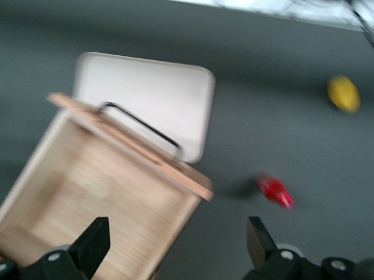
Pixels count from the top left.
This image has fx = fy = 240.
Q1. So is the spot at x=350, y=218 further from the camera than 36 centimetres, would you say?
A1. Yes

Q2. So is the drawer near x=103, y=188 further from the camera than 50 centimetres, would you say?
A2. No

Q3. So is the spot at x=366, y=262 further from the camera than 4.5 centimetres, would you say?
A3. Yes

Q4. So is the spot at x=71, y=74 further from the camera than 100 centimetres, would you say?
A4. No

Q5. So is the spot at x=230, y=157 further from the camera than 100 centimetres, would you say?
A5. No

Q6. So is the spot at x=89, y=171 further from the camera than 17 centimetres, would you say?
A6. Yes

